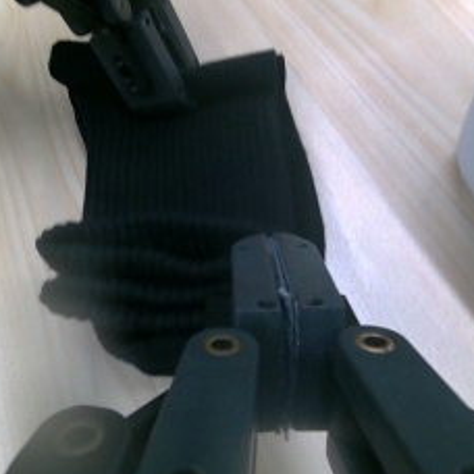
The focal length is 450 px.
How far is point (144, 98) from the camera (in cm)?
16.8
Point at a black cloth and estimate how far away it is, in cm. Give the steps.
Position in the image: (202, 181)
Opposite edges: (83, 206), (320, 218)
Apparent size = sqrt((320 - 83)^2 + (218 - 206)^2) = 237 px
Real size: about 8.6 cm
Distance from the camera = focal length * real size / apparent size = 450 * 8.6 / 237 = 16.3 cm
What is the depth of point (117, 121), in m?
0.179
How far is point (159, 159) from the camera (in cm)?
17.0
